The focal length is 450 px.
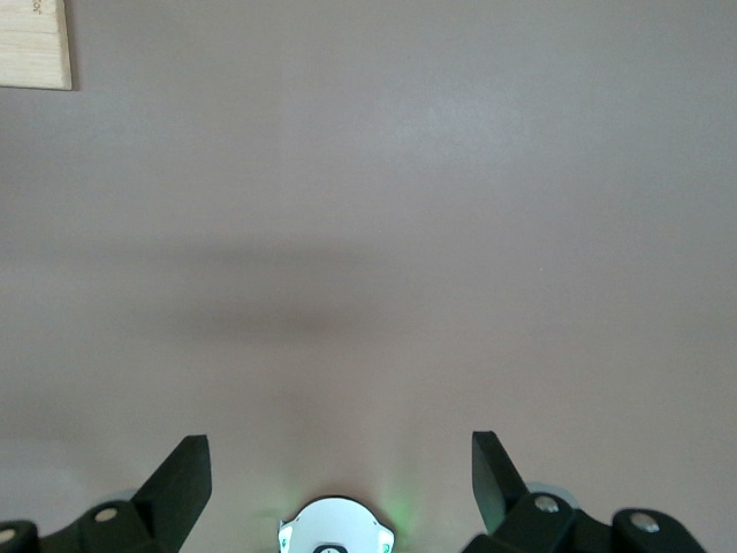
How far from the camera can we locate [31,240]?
63.5cm

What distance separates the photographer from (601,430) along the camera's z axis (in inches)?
26.91

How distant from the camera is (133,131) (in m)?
0.598

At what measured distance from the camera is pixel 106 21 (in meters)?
0.567

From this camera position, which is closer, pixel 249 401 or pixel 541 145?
pixel 541 145

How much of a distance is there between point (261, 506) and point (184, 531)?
0.686 metres

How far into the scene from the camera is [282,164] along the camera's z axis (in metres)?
0.603

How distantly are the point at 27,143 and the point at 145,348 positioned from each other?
12.80 inches

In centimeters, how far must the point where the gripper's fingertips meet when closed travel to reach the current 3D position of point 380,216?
47.6

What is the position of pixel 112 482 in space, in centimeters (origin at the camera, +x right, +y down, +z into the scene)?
(-42.6, 33.5, 72.6)

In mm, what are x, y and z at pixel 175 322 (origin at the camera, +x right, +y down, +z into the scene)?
(-290, 65, 659)

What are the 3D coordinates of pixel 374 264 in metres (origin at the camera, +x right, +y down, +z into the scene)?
(0.005, -0.020, 0.632)

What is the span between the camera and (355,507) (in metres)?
0.711

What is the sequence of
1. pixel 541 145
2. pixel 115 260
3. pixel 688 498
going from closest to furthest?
pixel 541 145 → pixel 115 260 → pixel 688 498

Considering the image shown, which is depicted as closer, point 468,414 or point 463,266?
point 463,266

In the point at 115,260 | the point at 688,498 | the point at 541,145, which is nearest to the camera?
the point at 541,145

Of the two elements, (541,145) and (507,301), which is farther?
(507,301)

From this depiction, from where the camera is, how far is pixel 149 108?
0.591m

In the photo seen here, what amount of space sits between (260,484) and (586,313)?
57.3 centimetres

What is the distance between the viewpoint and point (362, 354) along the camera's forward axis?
2.178ft

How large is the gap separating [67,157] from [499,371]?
26.94 inches

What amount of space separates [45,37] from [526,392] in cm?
80.8

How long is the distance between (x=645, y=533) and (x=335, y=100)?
1.896ft

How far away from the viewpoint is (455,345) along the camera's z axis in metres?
0.657

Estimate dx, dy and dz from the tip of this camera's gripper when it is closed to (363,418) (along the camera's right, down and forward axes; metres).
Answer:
(-0.002, 0.157, 0.525)

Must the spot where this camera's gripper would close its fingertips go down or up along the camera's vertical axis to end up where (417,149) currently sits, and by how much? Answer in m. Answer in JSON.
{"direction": "up", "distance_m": 0.232}

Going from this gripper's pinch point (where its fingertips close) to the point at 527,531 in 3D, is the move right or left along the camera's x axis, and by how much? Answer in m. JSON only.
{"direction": "right", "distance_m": 0.045}
